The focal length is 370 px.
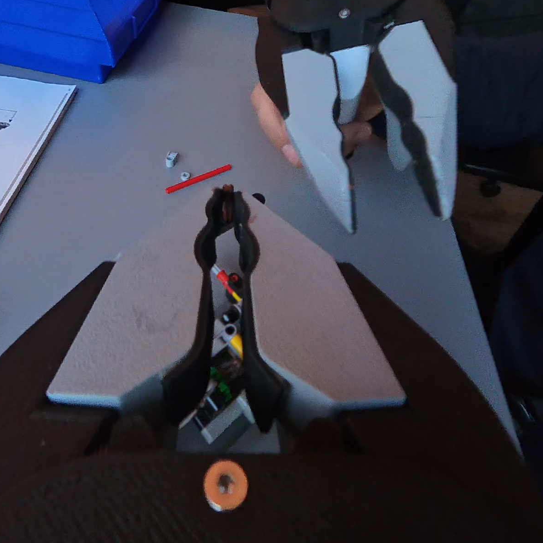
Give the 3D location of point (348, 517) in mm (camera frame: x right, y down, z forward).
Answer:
(9, 30, 53)

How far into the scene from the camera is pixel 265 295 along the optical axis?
0.285ft

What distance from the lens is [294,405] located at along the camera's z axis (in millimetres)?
72

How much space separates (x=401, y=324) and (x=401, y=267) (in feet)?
0.758

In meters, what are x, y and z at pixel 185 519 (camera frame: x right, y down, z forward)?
(-0.011, 0.031, 0.050)

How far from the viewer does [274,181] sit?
32.2 cm

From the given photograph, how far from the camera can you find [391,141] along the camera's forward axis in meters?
0.216

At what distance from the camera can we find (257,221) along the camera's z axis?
0.364 ft

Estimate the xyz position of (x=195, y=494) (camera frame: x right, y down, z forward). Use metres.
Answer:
(-0.011, 0.029, 0.052)

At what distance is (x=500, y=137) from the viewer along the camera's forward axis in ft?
1.251

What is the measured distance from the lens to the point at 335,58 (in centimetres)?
19.9

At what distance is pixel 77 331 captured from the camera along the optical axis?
7.4 cm

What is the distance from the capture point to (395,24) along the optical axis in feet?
0.594
